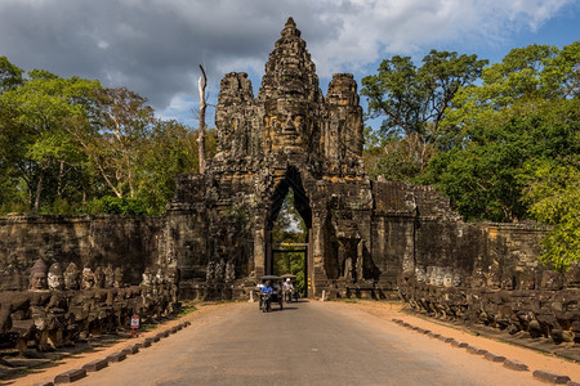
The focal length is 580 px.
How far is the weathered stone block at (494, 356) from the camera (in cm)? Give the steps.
Edge pixels: (483, 354), (504, 360)
Physical span ~ 37.9 cm
Apparent span = sqrt((504 - 483)**2 + (360 - 354)**2) = 22 px
Depth = focal length * physical span / apparent span = 580 * 37.9 / 22 = 999.2 cm
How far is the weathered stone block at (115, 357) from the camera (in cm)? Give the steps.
Edge pixels: (107, 359), (126, 354)
Physical span ~ 36.1 cm
Apparent span = sqrt((126 - 107)**2 + (359 - 354)**2) = 20 px
Depth = focal length * physical span / apparent span = 580 * 36.1 / 20 = 1046.9 cm
